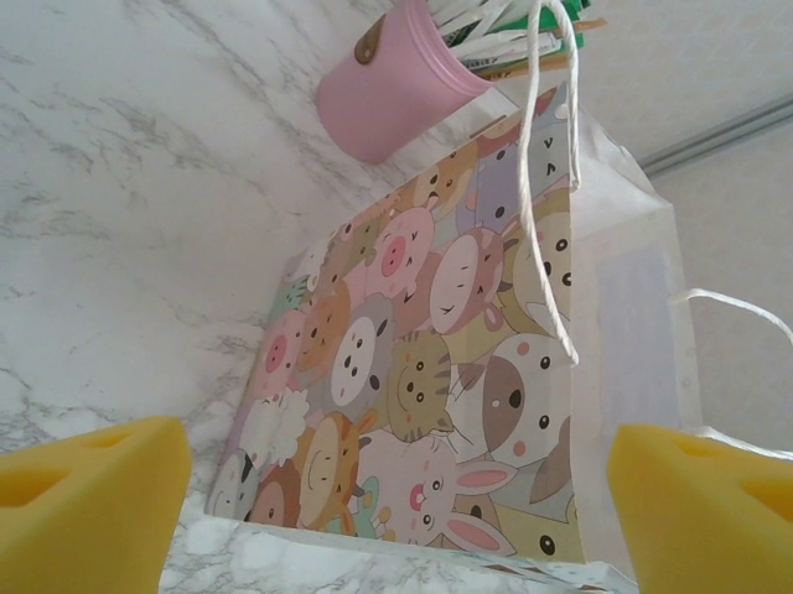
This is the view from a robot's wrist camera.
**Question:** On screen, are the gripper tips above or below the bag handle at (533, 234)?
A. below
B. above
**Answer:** A

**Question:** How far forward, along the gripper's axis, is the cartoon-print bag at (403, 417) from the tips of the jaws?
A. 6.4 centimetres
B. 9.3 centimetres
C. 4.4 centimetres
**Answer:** B

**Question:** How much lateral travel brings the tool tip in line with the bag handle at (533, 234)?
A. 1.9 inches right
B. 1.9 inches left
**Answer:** A

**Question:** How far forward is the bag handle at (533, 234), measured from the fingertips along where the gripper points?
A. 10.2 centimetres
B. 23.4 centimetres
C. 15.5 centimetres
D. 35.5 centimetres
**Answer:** A

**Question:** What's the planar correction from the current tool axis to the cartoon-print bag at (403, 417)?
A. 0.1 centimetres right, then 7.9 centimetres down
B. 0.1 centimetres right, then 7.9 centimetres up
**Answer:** A

